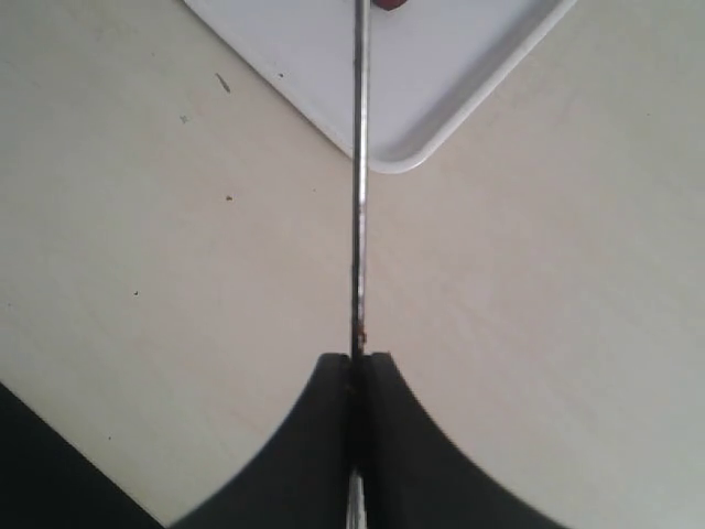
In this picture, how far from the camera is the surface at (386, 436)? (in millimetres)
83 millimetres
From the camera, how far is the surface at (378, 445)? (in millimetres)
82 millimetres
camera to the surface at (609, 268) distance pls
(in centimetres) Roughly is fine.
32 centimetres
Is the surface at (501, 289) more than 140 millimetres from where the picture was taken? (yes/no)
yes
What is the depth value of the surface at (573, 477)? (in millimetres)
306 millimetres
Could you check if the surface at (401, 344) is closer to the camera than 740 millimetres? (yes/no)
yes
